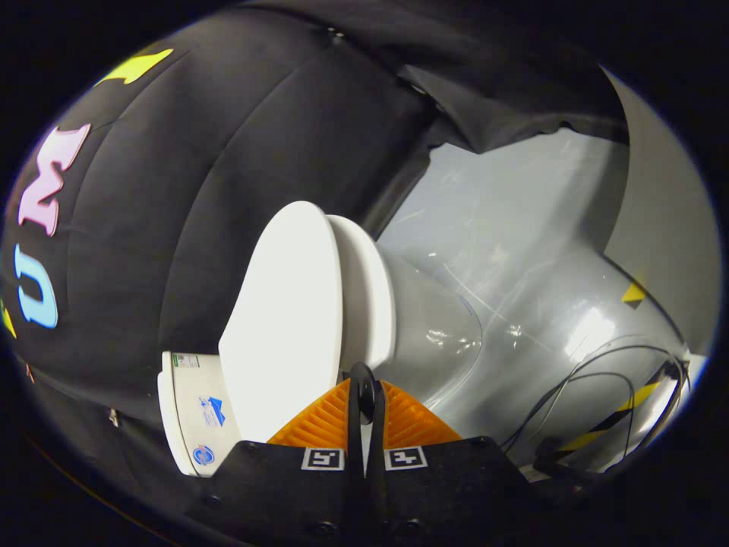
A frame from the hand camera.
More than 90 centimetres between the camera and the glossy grey floor at (518, 228)? Reply YES or NO.
NO
If I drew a straight line from the spot at pixel (199, 137) to the black cloth wall at (214, 152), how long would it be? Answer in a sentence.
They're about 6.9 centimetres apart.
Can you estimate how far the white tank at (187, 414) is from the glossy grey floor at (518, 228)? Tell me briefly.
Close to 86.3 centimetres.
depth check: the black cloth wall at (214, 152) vs the white tank at (187, 414), which is farther
Tell me briefly.
The black cloth wall, I'd say.
